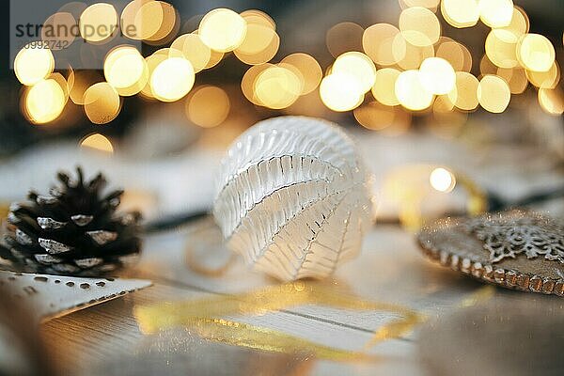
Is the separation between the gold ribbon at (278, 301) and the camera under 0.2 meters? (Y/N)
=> N
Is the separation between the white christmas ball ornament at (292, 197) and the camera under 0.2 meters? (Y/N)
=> N
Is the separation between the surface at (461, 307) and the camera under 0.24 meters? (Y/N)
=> N
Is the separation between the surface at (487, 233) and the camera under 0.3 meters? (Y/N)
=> N
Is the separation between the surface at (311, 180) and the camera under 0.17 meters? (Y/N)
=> N
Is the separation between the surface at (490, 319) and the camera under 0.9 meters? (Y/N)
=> Y
